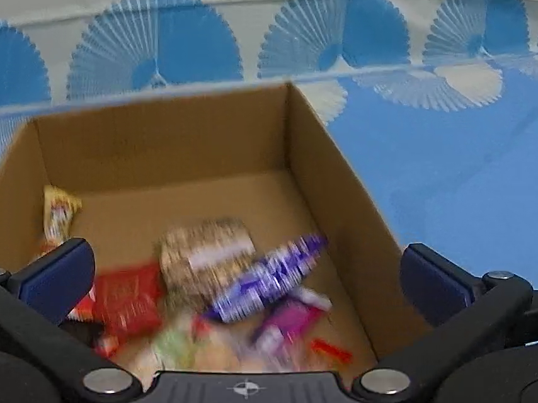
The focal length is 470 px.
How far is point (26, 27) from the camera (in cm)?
65.4
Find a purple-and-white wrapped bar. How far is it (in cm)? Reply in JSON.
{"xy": [267, 278], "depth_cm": 33.2}
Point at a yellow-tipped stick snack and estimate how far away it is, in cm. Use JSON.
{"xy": [59, 211], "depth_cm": 42.1}
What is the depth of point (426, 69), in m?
0.77
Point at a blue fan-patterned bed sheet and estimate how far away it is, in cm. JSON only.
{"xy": [535, 177], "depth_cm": 48.3}
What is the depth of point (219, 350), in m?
0.24
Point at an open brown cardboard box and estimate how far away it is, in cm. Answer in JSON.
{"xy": [318, 152], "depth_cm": 39.9}
